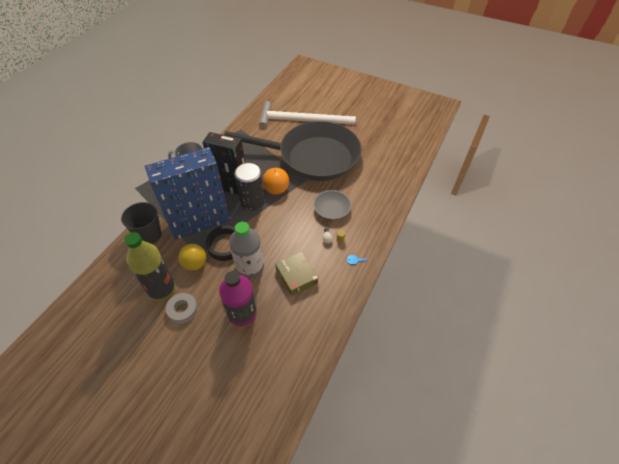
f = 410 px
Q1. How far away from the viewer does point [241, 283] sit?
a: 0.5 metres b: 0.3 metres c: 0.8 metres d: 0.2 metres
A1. c

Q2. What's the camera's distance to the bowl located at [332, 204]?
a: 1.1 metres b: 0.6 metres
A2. a

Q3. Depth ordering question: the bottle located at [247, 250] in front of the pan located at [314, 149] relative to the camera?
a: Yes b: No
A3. a

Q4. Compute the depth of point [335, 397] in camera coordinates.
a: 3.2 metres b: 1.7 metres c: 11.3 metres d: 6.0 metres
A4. b

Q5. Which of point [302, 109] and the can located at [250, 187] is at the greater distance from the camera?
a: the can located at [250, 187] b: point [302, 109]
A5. b

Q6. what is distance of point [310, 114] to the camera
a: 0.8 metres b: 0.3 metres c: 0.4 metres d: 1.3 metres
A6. d

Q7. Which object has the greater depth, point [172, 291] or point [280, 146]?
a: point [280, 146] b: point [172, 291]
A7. a

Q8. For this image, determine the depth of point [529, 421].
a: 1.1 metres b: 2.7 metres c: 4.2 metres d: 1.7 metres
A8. d

